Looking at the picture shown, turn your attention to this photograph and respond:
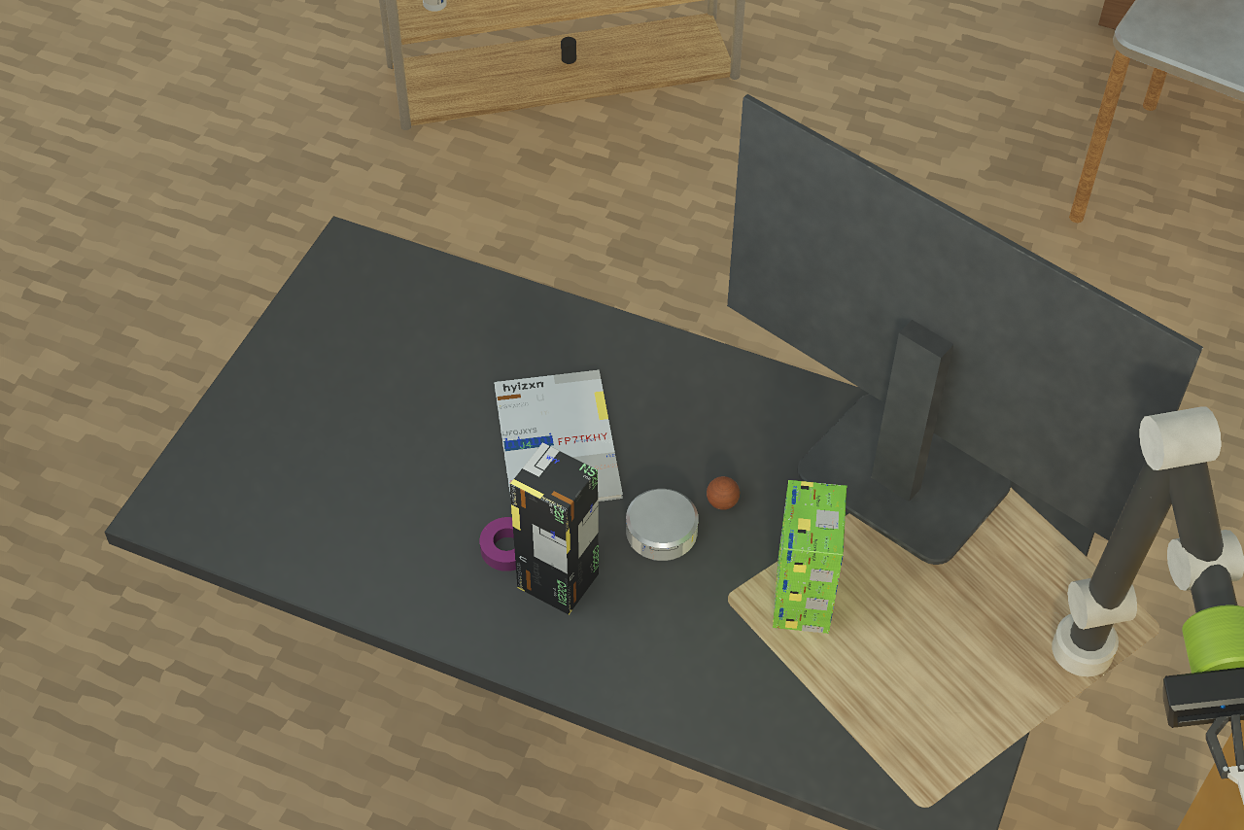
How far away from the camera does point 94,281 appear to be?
3514mm

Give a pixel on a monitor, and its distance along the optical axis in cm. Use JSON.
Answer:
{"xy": [941, 346], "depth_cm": 199.1}

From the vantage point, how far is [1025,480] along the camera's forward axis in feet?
6.766

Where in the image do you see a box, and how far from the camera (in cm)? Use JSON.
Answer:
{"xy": [810, 556], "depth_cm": 197.4}

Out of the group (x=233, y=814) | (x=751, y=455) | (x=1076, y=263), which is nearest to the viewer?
(x=751, y=455)

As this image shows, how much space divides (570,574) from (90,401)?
62.49 inches

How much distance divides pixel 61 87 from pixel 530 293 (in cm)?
185.7

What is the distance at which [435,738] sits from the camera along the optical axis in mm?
2922

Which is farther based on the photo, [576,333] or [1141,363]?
[576,333]

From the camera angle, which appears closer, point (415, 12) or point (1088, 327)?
point (1088, 327)

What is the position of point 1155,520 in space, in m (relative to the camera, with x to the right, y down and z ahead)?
(0.528, 0.104, 1.819)

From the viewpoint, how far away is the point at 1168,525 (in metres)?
3.180

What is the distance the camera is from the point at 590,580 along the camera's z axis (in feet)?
6.968

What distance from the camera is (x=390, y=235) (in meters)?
2.471

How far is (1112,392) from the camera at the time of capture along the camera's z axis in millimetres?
1874

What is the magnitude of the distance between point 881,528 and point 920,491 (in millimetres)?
75

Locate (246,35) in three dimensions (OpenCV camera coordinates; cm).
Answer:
(-80.8, -81.7, 395.0)

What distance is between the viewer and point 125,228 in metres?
3.599

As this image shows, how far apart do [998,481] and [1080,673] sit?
0.270 m
